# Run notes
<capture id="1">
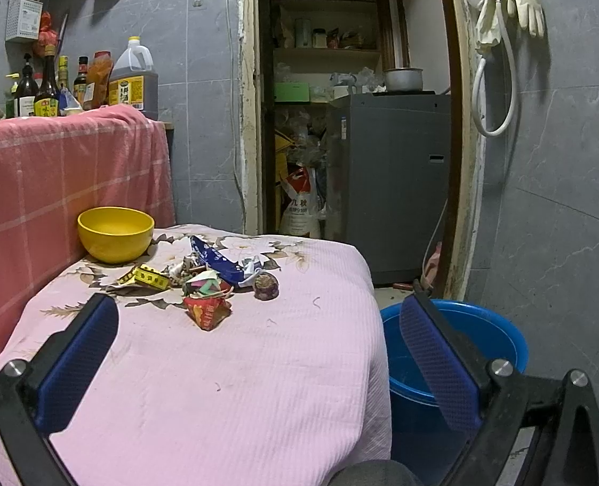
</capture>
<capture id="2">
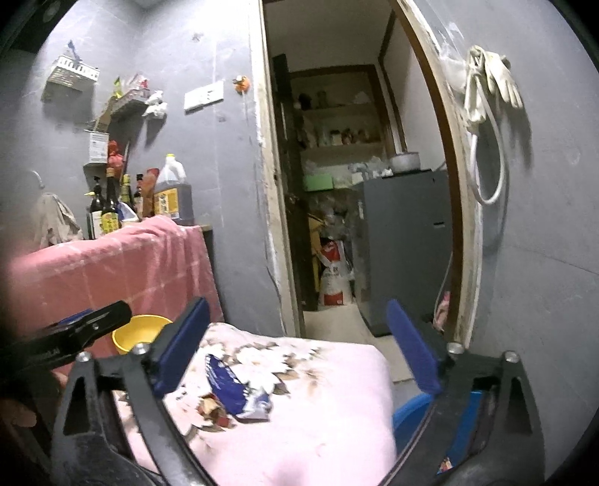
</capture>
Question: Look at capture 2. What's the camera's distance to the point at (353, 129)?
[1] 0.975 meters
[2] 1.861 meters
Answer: 2

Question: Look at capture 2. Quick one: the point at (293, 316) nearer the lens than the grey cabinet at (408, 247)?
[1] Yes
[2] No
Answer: 1

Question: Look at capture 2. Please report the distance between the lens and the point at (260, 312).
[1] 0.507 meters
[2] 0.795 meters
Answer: 2

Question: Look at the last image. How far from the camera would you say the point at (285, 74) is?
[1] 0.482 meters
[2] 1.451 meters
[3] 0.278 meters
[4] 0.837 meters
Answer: 2

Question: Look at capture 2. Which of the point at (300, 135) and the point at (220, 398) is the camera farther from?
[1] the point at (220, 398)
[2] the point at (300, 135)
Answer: 2

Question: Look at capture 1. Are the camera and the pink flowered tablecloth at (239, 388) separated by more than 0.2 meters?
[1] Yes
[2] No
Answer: 1

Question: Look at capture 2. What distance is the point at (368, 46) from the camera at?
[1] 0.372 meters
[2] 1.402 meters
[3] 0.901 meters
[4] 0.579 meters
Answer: 2

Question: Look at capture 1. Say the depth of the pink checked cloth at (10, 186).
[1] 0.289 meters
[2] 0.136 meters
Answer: 1

